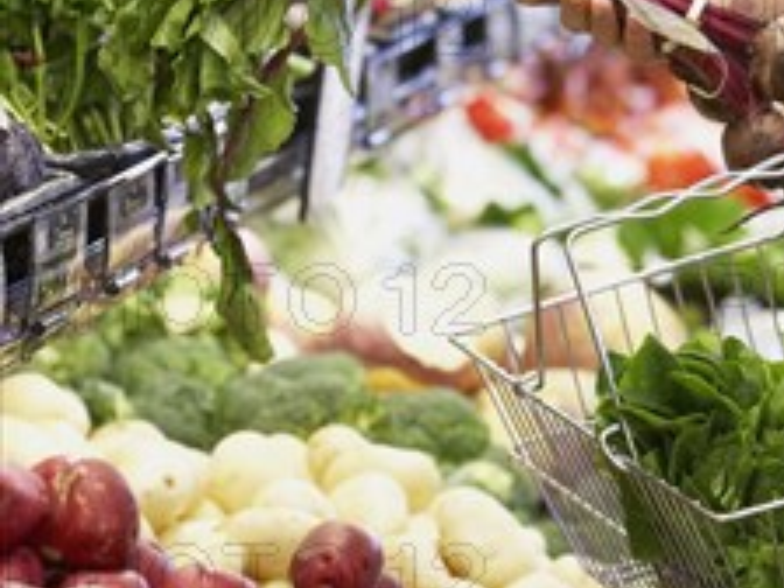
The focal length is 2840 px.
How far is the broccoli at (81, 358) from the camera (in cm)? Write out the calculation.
Edge pixels: (38, 360), (113, 360)
Real span ≈ 9.3 cm
Apparent span = 113 − 38 = 75 px
Depth = focal length × real span / apparent span = 2840 × 9.3 / 75 = 352.2 cm
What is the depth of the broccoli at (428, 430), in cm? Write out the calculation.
Edge pixels: (374, 403), (491, 444)
Real span ≈ 15.7 cm
Apparent span = √((491 − 374)² + (444 − 403)²) = 124 px
Depth = focal length × real span / apparent span = 2840 × 15.7 / 124 = 359.6 cm
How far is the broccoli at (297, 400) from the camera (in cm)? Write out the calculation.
Edge pixels: (207, 418), (368, 389)
Real span ≈ 20.3 cm
Apparent span = √((368 − 207)² + (418 − 389)²) = 164 px
Depth = focal length × real span / apparent span = 2840 × 20.3 / 164 = 351.5 cm
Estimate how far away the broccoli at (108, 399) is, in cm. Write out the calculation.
Edge pixels: (95, 378), (114, 422)
Real span ≈ 5.8 cm
Apparent span = √((114 − 95)² + (422 − 378)²) = 48 px
Depth = focal length × real span / apparent span = 2840 × 5.8 / 48 = 343.2 cm
